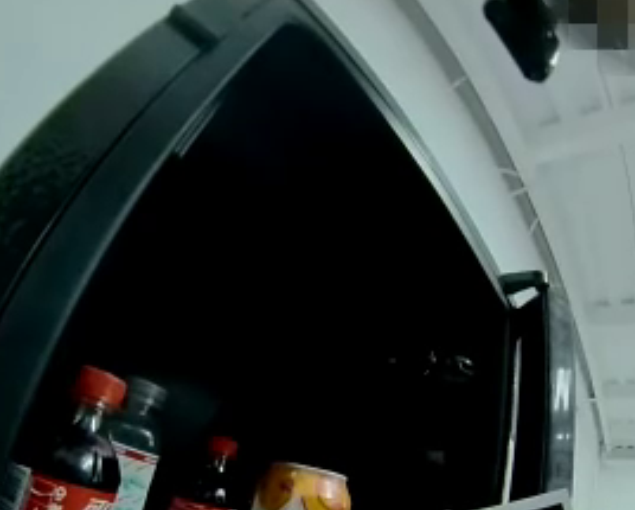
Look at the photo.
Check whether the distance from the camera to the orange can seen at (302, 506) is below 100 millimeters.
No.
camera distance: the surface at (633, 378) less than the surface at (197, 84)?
No.
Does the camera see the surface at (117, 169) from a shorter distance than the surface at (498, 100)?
Yes.
